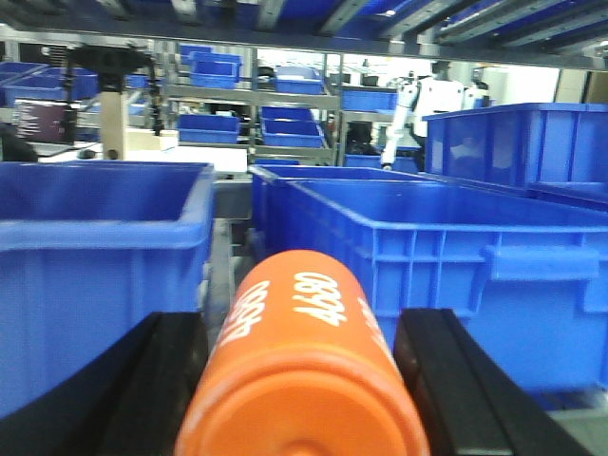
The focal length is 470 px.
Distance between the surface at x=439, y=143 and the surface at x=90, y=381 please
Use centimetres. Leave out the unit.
120.4

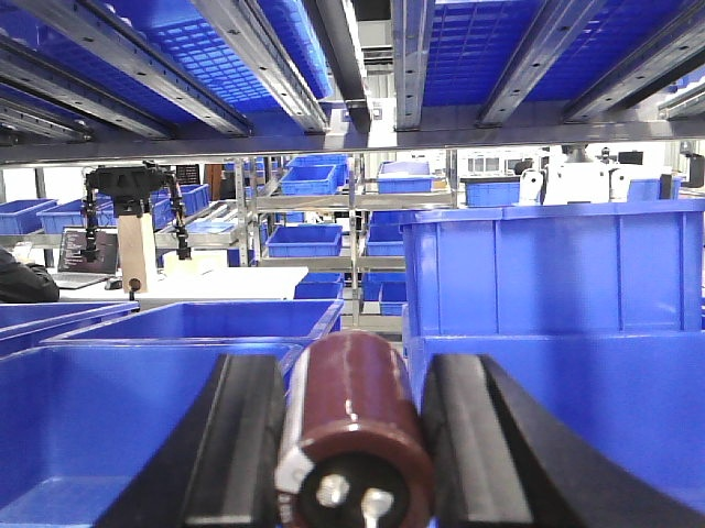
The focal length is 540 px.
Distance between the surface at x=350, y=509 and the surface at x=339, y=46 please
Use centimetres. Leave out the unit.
57.2

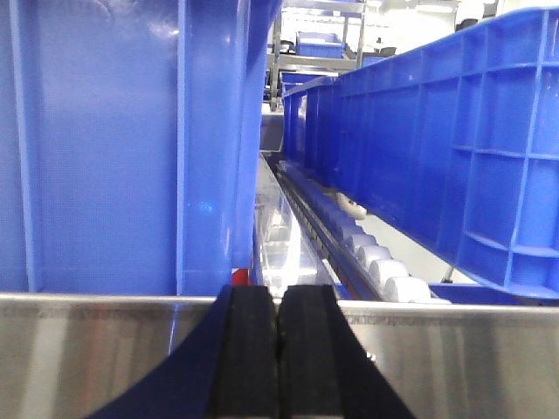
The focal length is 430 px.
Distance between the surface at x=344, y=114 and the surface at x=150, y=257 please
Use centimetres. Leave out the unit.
39.9

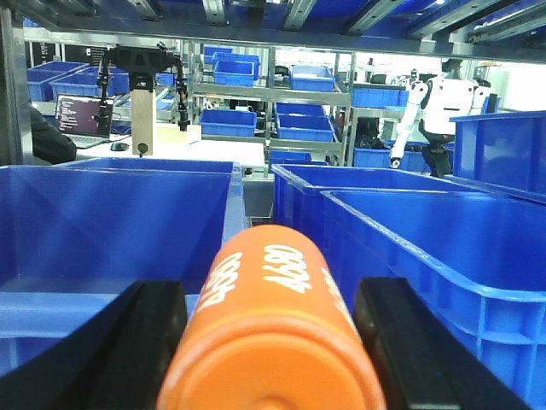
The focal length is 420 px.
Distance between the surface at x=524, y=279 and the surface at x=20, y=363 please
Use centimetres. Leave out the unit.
65.8

